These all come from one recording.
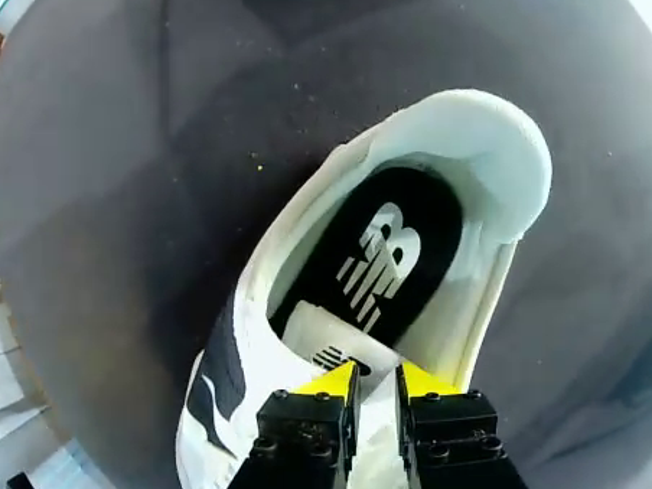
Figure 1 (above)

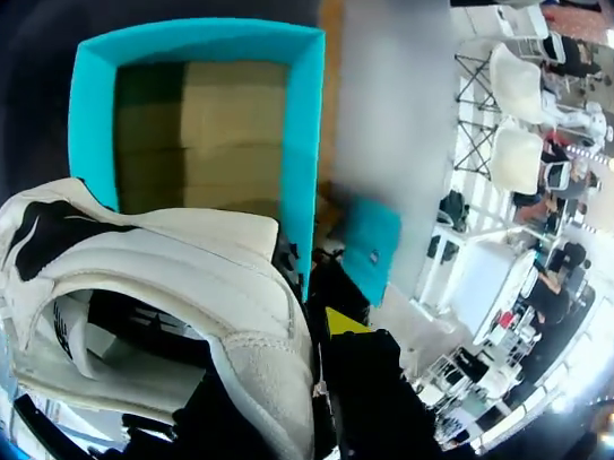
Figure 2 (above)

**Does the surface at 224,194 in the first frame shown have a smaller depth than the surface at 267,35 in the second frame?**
yep

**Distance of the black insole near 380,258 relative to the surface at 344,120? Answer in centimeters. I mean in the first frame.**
9.4 centimetres

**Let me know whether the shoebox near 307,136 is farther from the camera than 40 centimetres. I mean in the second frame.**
nope

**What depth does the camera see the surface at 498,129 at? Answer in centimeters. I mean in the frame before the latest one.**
5.9 centimetres

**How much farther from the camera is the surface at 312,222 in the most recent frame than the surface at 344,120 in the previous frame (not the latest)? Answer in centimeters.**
11.3 centimetres

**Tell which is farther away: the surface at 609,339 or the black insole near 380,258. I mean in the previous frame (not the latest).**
the surface at 609,339

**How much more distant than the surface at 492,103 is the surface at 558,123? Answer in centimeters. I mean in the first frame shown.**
12.0 centimetres

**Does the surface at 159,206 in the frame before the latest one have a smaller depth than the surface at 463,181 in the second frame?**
yep

